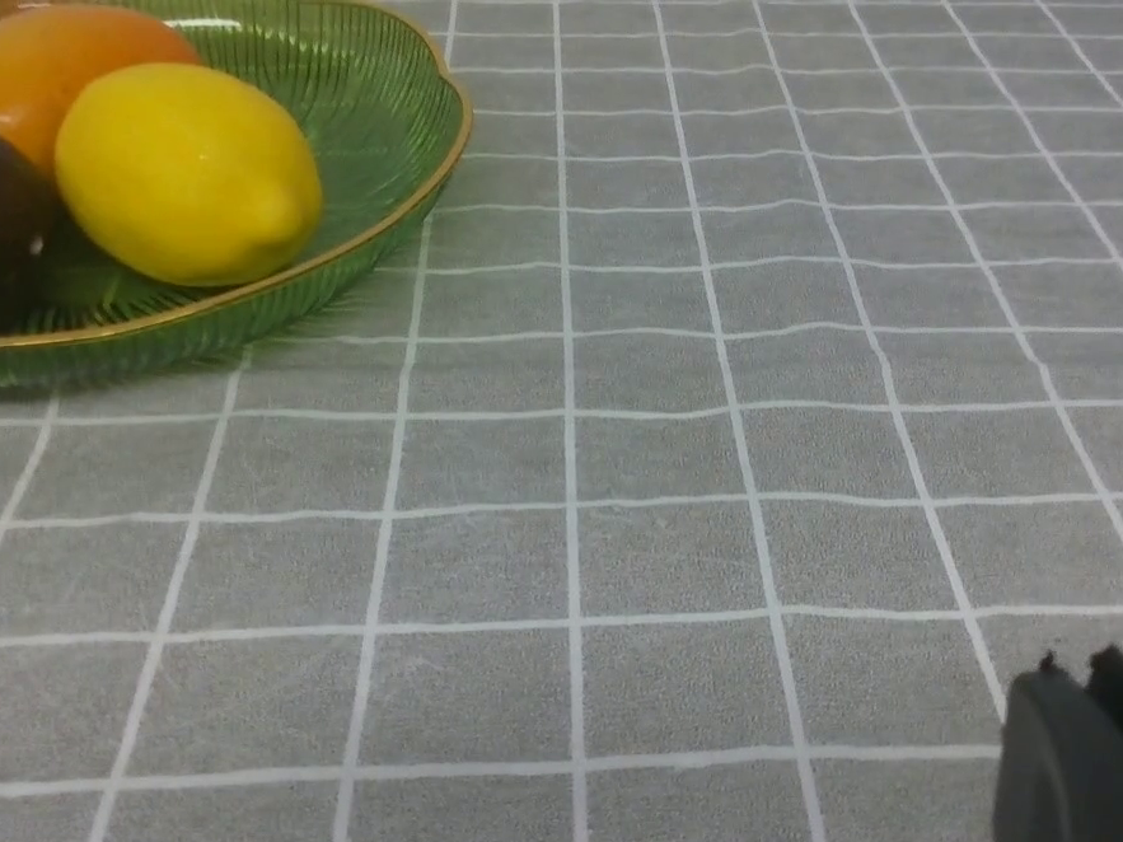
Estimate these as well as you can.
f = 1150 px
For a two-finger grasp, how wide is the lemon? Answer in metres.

0.076

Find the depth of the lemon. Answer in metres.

0.327

